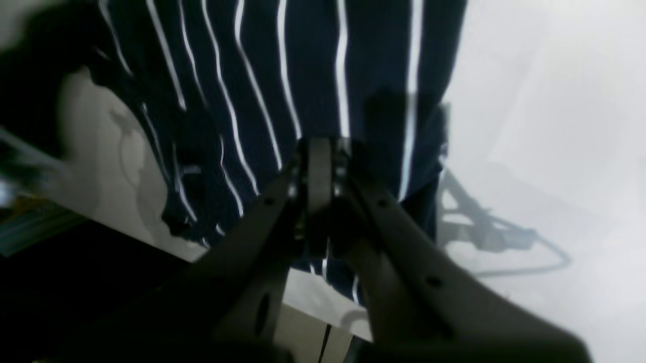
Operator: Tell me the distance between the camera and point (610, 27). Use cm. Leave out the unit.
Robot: 12.3
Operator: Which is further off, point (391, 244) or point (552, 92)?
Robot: point (552, 92)
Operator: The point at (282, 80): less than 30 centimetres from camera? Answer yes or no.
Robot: yes
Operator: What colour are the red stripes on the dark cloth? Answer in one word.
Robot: White
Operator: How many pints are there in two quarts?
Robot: There are four pints in two quarts.
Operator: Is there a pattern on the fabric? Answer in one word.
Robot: Yes
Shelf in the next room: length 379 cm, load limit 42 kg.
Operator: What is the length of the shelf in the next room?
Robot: The shelf in the next room is 379 cm long.
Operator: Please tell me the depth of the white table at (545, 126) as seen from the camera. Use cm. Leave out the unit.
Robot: 14.6
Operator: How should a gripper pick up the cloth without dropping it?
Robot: Pinch a raised fold of the fabric firmly and lift it slowly.
